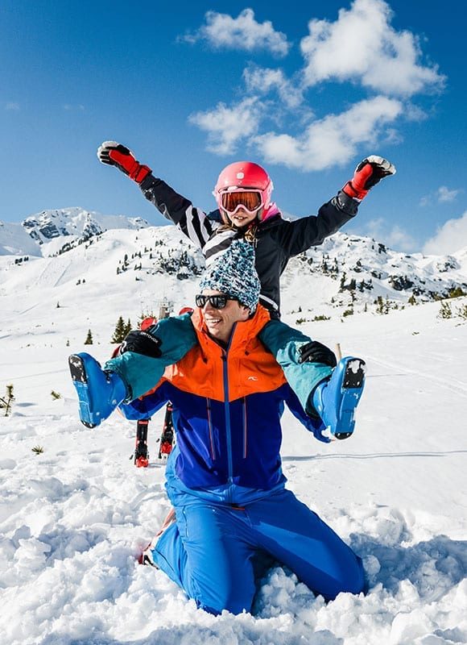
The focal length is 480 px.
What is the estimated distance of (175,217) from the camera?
412cm

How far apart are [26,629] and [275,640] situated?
1077mm

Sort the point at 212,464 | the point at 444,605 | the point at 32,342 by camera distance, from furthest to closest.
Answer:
the point at 32,342
the point at 212,464
the point at 444,605

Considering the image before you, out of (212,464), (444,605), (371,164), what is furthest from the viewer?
(371,164)

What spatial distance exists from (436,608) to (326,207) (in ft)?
8.89

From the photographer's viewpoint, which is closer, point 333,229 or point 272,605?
point 272,605

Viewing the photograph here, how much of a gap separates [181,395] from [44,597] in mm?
1189

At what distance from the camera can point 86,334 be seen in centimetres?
2322

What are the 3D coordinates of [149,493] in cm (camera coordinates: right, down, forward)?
(-63, 127, 354)

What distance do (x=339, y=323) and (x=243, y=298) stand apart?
14.4 meters

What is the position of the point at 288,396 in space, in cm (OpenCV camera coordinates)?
(33, 44, 282)

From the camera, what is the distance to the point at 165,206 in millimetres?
4141

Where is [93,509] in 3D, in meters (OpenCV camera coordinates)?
(-0.93, 1.24, 3.16)

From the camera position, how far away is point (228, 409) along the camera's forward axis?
2729 mm

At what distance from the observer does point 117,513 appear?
125 inches

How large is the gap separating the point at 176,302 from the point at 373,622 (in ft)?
214

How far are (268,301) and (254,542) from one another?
1.61 m

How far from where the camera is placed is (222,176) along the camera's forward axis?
3.58 meters

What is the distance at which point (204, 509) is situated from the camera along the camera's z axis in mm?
2684

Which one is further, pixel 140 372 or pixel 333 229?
pixel 333 229

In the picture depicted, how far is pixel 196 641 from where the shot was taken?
6.52ft

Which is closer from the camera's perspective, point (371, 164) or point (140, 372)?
point (140, 372)

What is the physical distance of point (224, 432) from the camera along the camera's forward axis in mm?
2748
